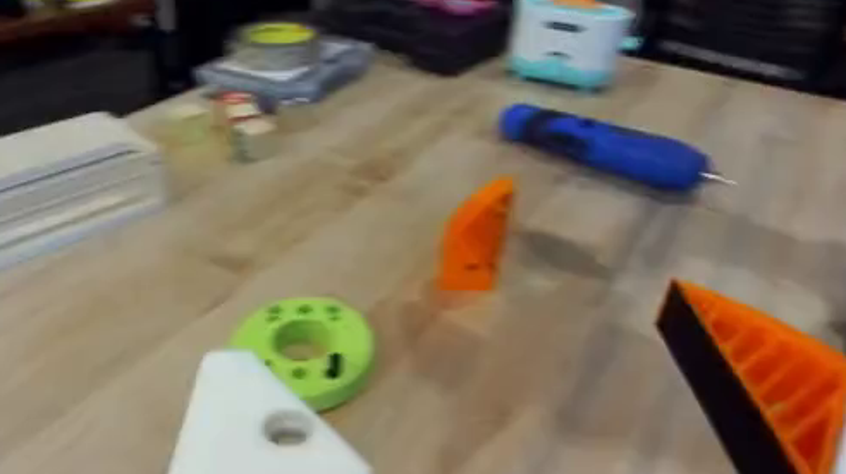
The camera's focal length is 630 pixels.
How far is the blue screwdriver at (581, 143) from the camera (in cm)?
60.6
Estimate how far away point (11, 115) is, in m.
2.75
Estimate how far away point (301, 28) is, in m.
0.77
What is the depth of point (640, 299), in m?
0.46
